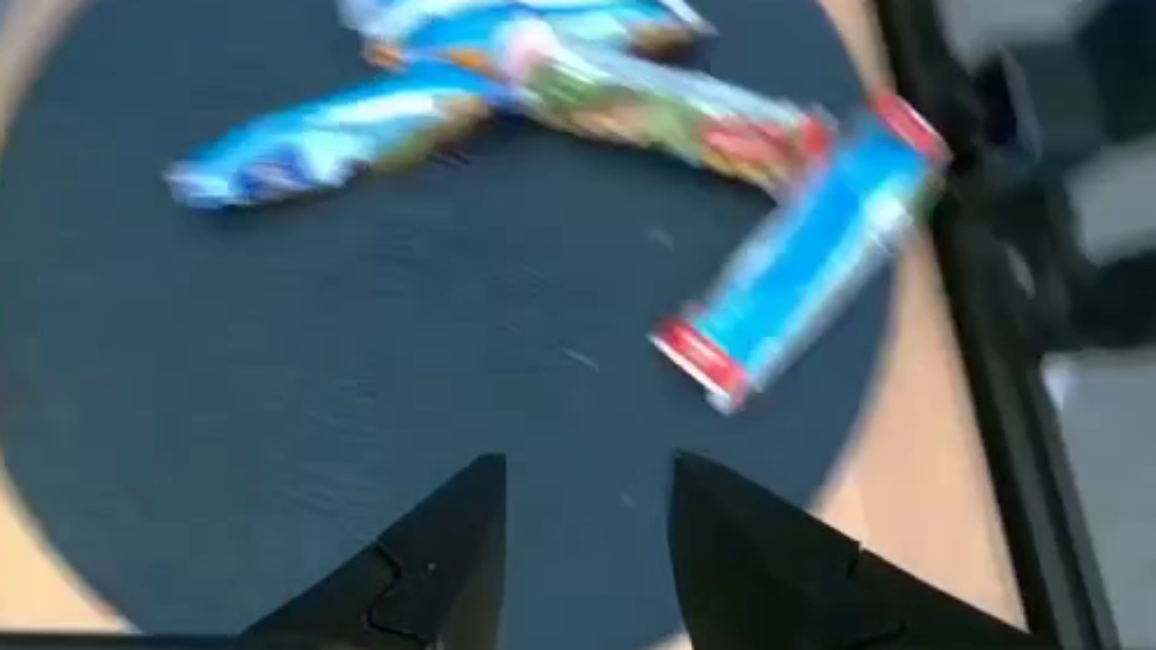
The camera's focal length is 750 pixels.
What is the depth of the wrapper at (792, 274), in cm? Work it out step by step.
Actual size ≈ 13.4 cm
Edges: (695, 378), (928, 129)
Size in pixels = √((928 - 695)² + (378 - 129)²) = 341 px
Depth = focal length · actual size / size in pixels = 750 · 13.4 / 341 = 29.5 cm
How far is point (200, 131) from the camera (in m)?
0.321
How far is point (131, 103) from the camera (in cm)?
32.6
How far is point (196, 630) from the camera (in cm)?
27.3
